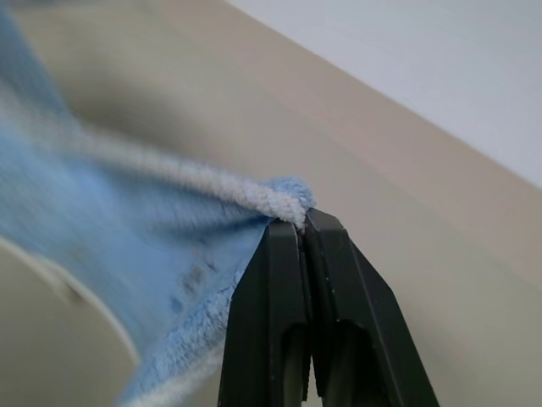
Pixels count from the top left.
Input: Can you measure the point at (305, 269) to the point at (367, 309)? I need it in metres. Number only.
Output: 0.017
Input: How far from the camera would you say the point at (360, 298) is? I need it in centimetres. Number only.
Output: 6.3
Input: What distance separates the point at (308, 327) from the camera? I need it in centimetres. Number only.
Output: 6.1
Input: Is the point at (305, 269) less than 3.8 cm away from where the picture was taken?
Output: No.
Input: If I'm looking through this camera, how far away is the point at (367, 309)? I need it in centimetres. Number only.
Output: 6.1
